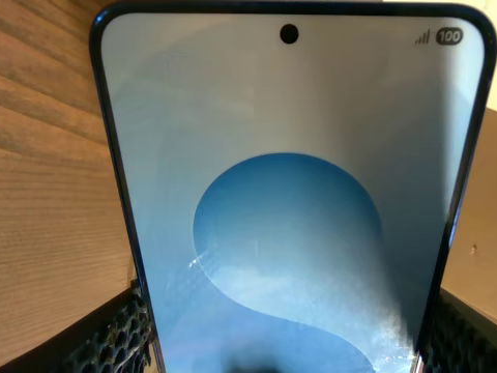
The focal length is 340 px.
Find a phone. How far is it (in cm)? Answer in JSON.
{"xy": [294, 109], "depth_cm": 6.7}
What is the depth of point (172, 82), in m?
0.066
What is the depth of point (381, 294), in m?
0.083
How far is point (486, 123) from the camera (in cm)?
74.1
